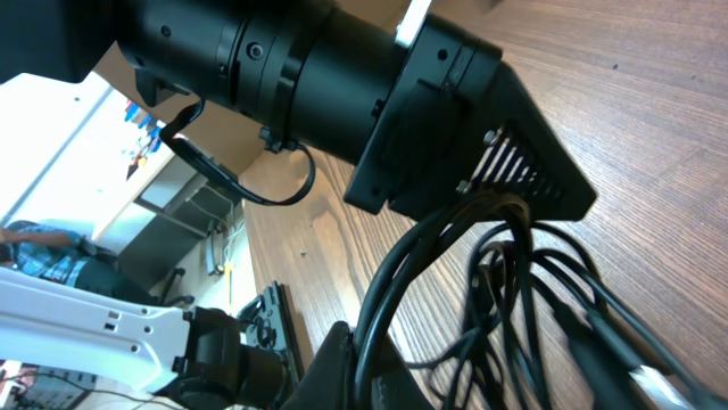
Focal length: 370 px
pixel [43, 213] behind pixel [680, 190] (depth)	185.4 cm
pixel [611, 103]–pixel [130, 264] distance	287.6 cm
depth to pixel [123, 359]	29.7 cm
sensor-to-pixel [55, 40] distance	11.5 cm
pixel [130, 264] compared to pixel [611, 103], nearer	pixel [611, 103]
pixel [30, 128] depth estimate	195.8 cm
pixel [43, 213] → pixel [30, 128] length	51.2 cm
